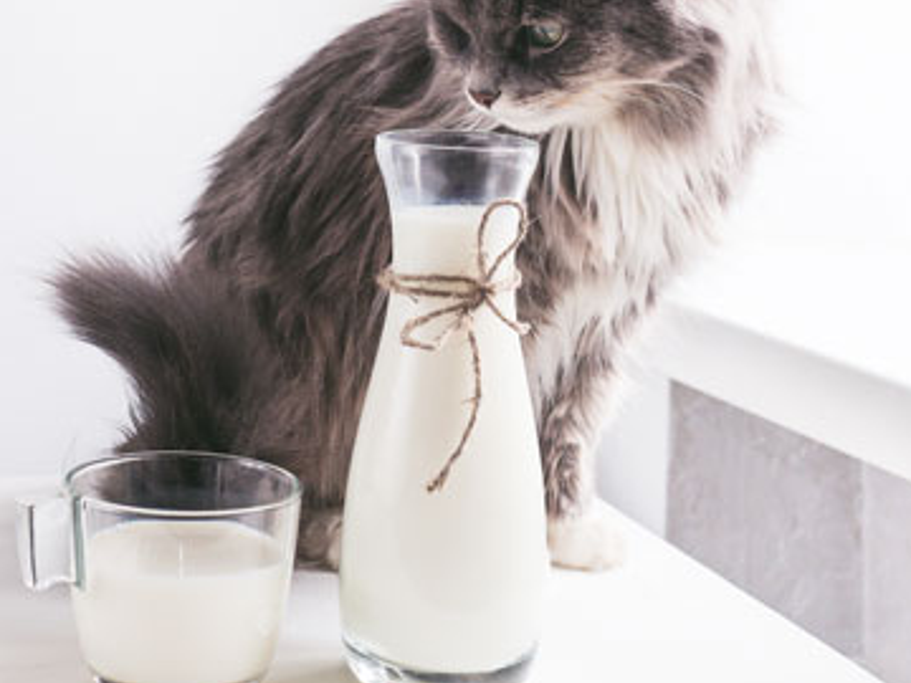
Operator: I need to know if the milk near x=484, y=502 is closer than 210 cm to the camera.
Robot: Yes
Operator: In terms of depth, which comes first from the camera: the point at x=317, y=545 or the string tied around carafe near x=461, y=312?
Robot: The string tied around carafe near x=461, y=312
Operator: From the camera, how far is the cat near x=504, y=49?
Robot: About 93.1 cm
Operator: Measured from the camera, is the point at x=869, y=400 farther than the point at x=218, y=368?
Robot: Yes
Operator: What depth does the camera see the point at x=843, y=555 at?
Robot: About 133.6 cm
